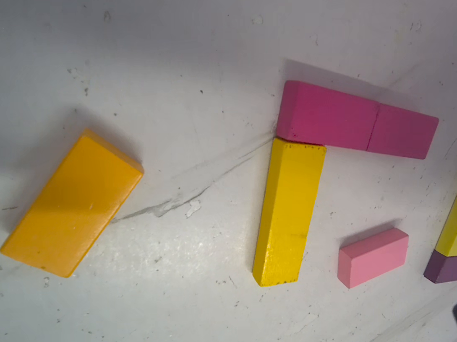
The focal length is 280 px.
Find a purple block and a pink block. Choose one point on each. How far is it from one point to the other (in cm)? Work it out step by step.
Purple block: at (445, 268), depth ≈ 27.7 cm
Pink block: at (372, 256), depth ≈ 22.5 cm
Gap in the image plane ≈ 9.5 cm
Depth gap = 27.7 − 22.5 = 5.2 cm
Distance = √(gap in the image plane² + depth gap²) = √(9.5² + 5.2²) = 10.8 cm
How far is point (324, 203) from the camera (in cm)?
19.9
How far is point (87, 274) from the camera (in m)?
0.15
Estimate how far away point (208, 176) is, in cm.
15.7
